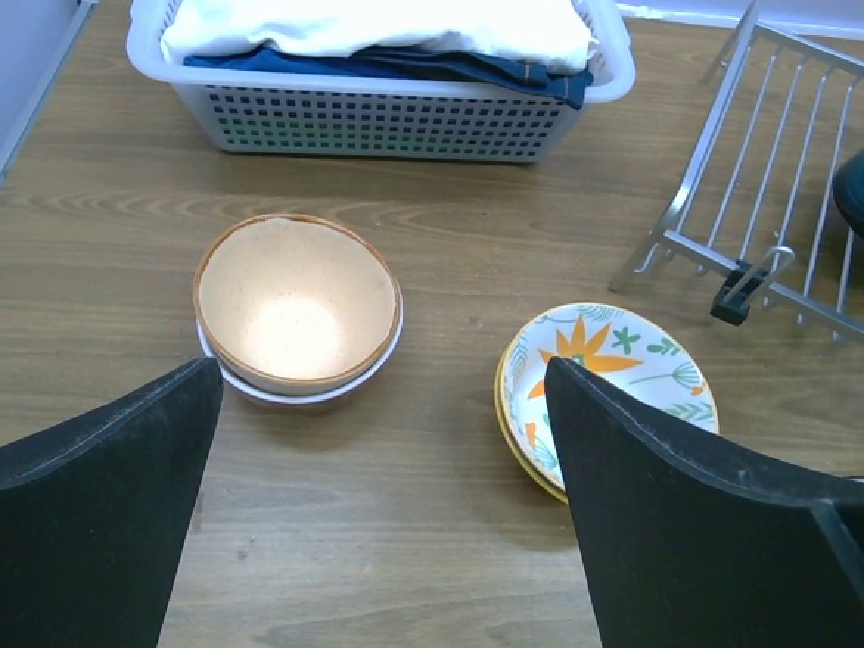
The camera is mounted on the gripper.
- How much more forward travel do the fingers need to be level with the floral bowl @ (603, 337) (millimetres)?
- Close to 128 millimeters.
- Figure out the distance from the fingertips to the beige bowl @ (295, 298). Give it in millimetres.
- roughly 229 millimeters
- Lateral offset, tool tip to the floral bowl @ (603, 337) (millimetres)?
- I'd say 127 millimeters right.
